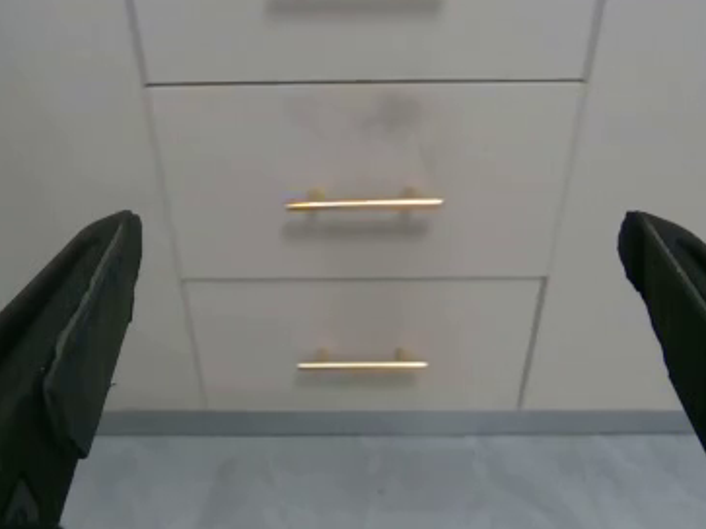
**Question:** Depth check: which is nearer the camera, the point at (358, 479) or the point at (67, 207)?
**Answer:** The point at (67, 207).

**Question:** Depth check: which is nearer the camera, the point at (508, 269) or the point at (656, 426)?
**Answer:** The point at (508, 269).

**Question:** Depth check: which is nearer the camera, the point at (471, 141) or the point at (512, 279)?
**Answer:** The point at (471, 141).

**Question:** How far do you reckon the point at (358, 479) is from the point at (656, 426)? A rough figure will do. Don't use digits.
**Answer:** Thirty-nine centimetres.

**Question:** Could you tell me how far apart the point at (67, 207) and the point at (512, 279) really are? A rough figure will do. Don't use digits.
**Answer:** Forty-five centimetres.

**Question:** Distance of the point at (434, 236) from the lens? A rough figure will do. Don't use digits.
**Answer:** Sixty-three centimetres.

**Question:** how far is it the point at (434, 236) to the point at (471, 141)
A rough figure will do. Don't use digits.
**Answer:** Ten centimetres.

